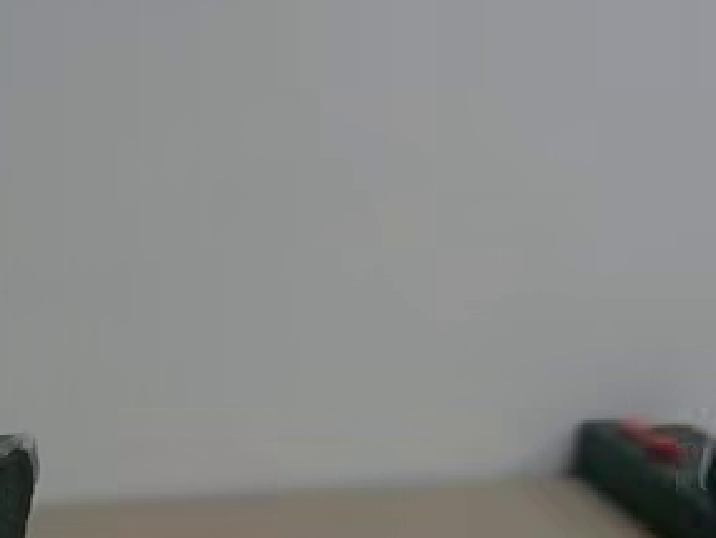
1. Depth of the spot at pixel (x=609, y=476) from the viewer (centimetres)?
I'd estimate 66.0 centimetres.
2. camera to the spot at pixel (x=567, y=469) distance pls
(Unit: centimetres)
Estimated at 71.3 centimetres.
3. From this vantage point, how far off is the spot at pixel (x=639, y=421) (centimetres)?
About 73.1 centimetres from the camera.
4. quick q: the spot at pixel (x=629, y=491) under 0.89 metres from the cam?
yep
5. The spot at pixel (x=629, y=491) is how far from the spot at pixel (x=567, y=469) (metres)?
It's about 0.082 metres.
